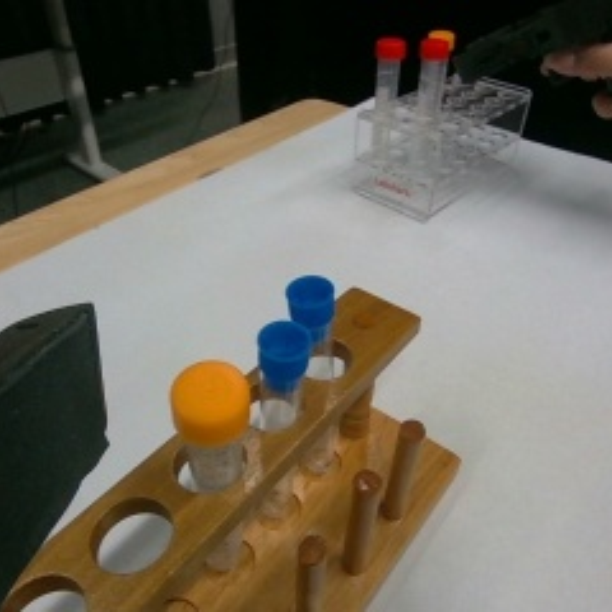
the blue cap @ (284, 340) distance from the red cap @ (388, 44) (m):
0.327
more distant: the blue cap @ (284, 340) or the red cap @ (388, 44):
red cap
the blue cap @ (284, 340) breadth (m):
0.015
